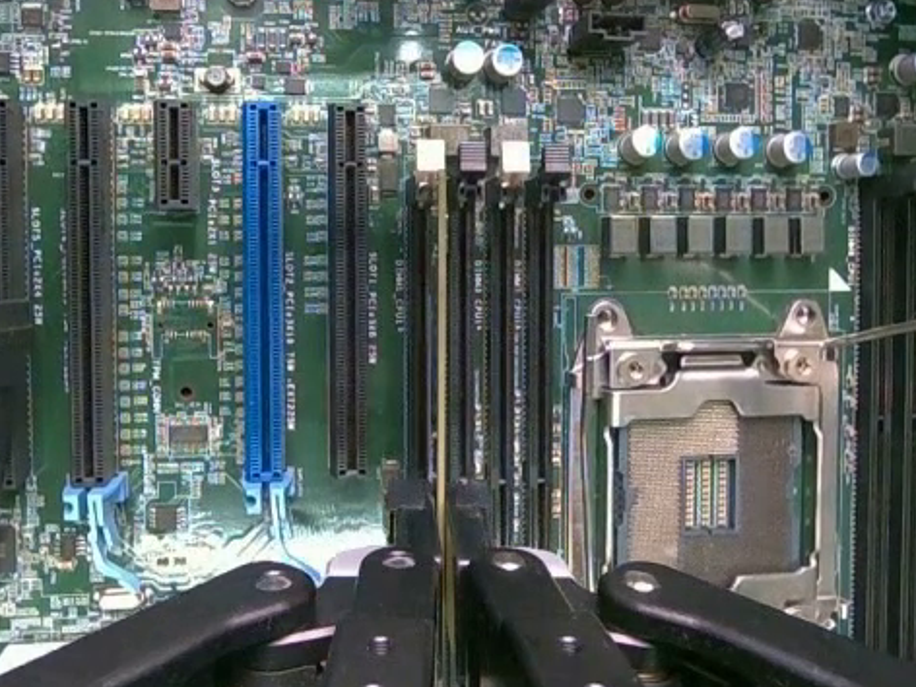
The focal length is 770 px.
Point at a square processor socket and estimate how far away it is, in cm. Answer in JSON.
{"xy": [709, 464], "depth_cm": 20.5}
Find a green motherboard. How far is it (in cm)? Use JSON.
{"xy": [185, 47], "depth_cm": 18.9}
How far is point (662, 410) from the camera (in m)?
0.200
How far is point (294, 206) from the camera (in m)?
0.193
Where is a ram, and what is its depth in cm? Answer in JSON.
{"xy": [445, 340], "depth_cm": 19.2}
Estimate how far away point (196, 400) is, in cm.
19.2
